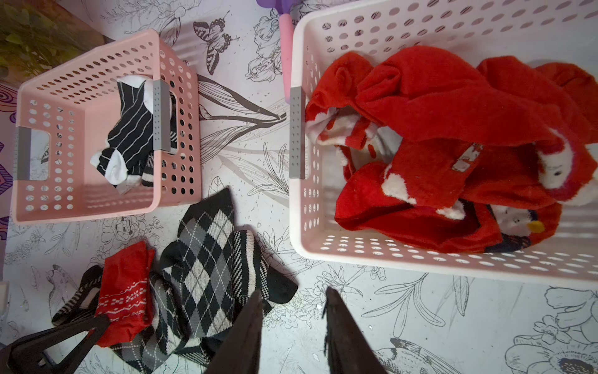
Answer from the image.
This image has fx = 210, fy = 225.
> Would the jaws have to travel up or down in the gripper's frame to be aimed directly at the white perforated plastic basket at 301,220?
down
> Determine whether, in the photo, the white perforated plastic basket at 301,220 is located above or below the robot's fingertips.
Above.
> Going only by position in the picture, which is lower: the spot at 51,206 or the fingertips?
The fingertips.
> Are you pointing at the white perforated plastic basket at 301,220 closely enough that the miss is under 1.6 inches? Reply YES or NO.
YES.
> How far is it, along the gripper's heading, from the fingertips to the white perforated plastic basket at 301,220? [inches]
3.5
